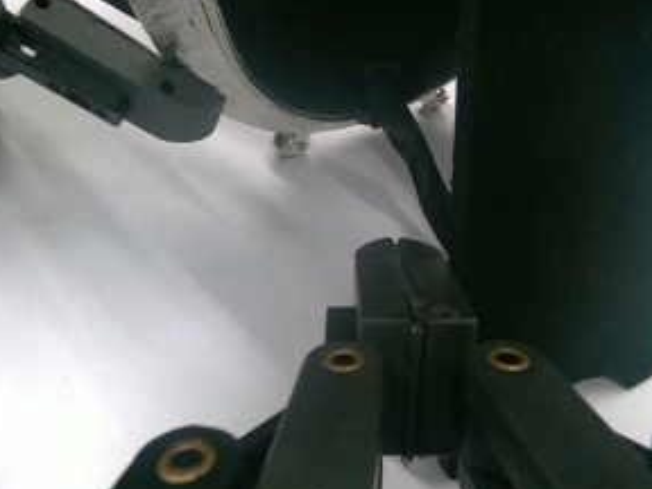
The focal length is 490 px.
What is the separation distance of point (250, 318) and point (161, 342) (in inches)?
0.96

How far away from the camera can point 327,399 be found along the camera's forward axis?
2.36 inches

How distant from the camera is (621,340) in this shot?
117 mm

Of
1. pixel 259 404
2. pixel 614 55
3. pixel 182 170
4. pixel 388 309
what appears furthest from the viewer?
pixel 182 170

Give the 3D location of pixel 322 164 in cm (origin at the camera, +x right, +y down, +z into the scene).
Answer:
(-0.1, -2.8, 17.3)

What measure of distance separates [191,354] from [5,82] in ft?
0.493

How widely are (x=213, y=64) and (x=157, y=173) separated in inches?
2.44

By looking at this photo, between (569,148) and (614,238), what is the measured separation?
26 millimetres

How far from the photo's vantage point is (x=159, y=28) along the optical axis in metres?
0.117

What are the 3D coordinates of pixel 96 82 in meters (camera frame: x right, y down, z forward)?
(-0.050, -0.035, 0.110)

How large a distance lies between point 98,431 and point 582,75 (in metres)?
0.137

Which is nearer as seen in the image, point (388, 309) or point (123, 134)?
point (388, 309)

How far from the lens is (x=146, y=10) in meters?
0.113

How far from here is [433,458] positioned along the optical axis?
11.1 cm

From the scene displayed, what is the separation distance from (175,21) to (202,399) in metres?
0.091

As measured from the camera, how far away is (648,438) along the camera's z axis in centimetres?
11.6

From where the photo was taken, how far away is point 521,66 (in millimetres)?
94

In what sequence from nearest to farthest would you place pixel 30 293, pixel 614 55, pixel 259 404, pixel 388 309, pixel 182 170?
pixel 388 309
pixel 614 55
pixel 259 404
pixel 30 293
pixel 182 170

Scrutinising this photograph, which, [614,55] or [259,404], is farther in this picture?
[259,404]

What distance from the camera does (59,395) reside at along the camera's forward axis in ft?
0.423

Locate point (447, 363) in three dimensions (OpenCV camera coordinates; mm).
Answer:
(18, 18, 73)

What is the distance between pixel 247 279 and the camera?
0.147 metres

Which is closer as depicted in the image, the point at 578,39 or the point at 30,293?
the point at 578,39
